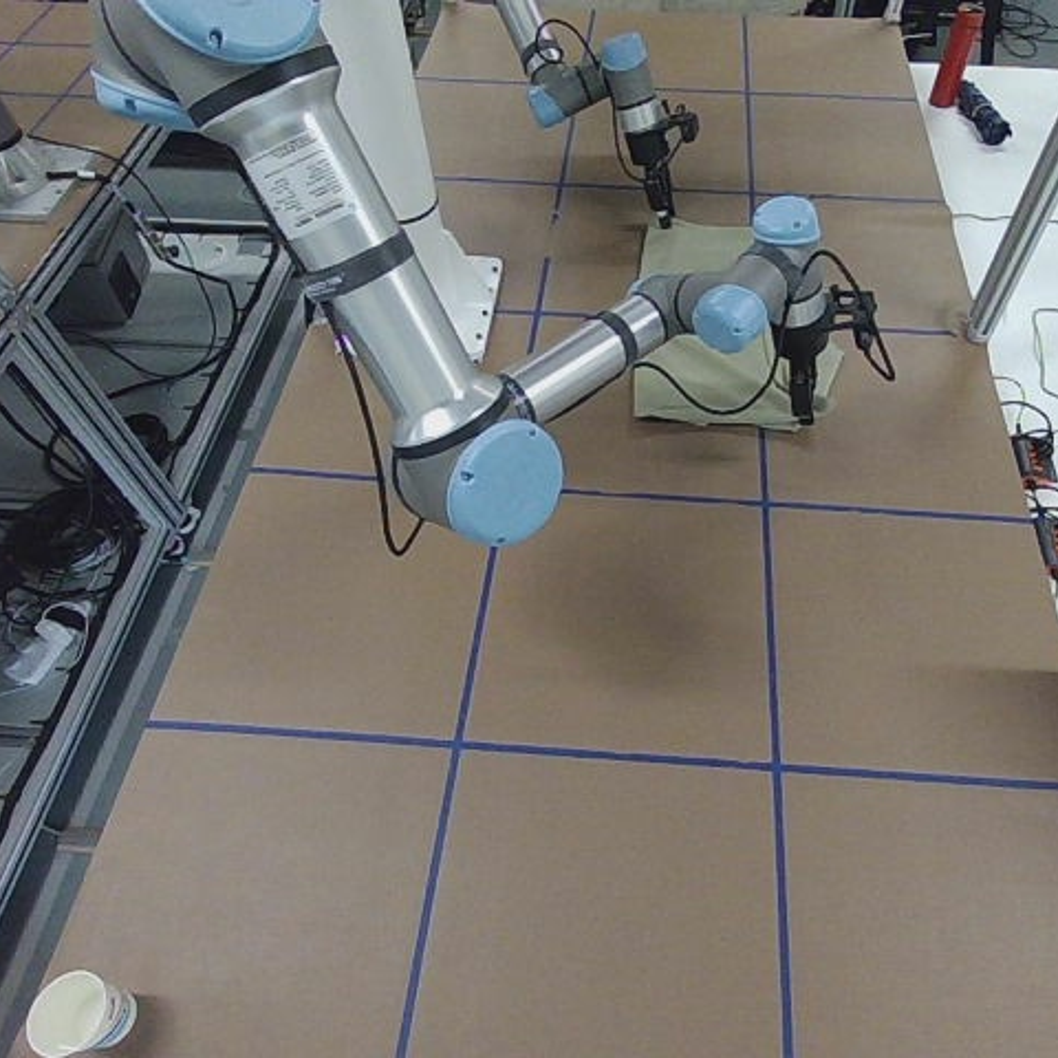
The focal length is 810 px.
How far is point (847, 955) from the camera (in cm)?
88.7
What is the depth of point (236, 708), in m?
1.047
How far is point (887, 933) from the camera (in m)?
0.897
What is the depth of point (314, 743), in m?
1.017
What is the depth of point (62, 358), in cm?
166.0
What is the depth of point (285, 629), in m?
1.111
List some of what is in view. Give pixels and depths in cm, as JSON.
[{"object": "red cylinder bottle", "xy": [962, 34], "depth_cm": 195.0}]
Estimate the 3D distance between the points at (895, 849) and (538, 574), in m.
0.572
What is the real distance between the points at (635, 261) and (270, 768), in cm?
108.1
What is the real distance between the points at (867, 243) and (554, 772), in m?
1.183
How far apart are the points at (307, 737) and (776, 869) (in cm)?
59.2
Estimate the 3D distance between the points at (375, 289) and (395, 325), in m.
0.031
